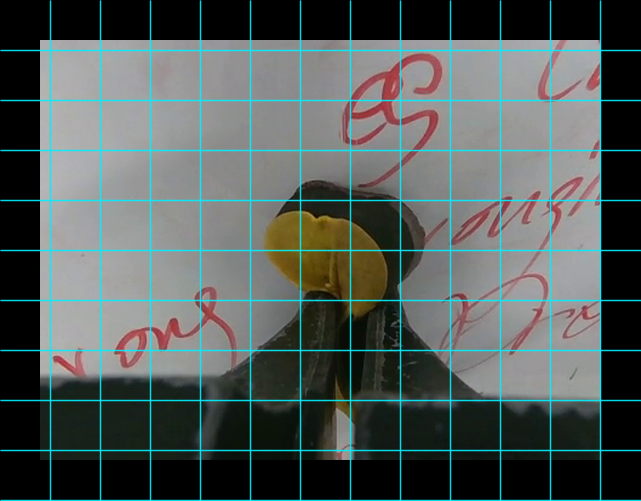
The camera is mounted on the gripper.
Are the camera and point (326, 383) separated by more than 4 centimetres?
yes
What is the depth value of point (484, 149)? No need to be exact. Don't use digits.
thirteen centimetres
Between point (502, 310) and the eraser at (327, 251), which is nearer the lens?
the eraser at (327, 251)
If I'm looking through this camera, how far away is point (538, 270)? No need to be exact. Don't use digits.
seventeen centimetres
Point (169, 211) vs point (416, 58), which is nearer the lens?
point (416, 58)
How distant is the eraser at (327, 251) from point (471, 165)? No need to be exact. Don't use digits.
five centimetres
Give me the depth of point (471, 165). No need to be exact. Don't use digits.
thirteen centimetres
